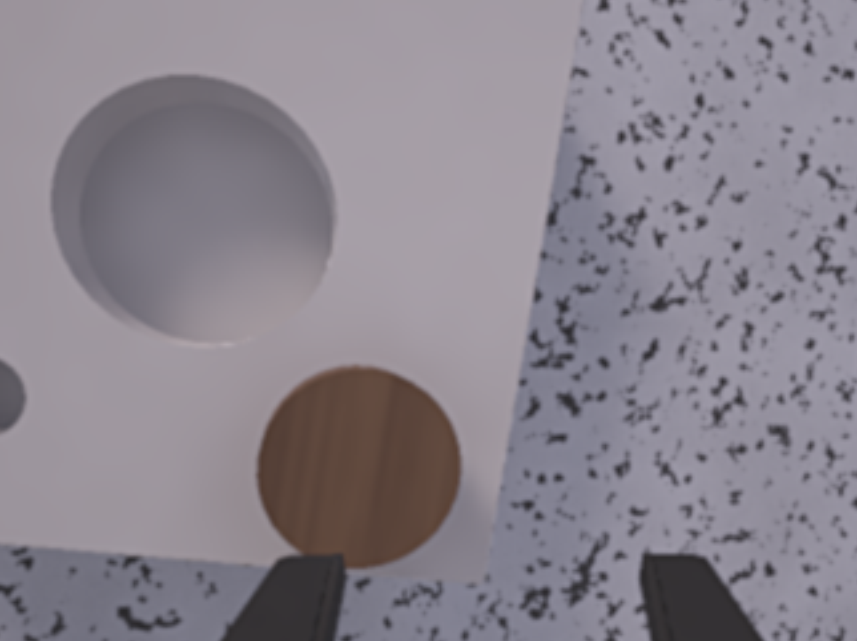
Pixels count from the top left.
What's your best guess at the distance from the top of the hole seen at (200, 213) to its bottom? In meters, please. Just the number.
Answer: 0.021
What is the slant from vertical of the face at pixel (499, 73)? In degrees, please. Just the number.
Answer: 90
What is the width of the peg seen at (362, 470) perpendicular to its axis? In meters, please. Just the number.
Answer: 0.041
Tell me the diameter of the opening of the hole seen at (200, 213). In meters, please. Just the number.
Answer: 0.055
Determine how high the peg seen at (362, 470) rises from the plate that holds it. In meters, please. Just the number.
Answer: 0.015
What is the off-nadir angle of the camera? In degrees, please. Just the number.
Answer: 9
